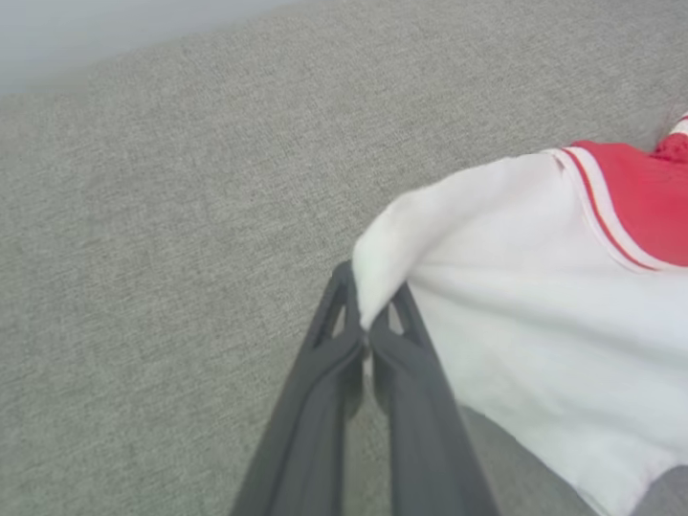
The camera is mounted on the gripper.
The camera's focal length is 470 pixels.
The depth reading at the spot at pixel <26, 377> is 7.0in.
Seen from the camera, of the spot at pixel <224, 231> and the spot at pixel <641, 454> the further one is the spot at pixel <224, 231>.
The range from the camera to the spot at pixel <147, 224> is 8.1in.
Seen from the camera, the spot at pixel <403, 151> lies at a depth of 8.5in.
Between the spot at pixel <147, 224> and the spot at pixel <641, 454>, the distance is 7.9in.
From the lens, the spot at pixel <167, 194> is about 8.4in away.
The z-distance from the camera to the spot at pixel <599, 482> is 5.3in.
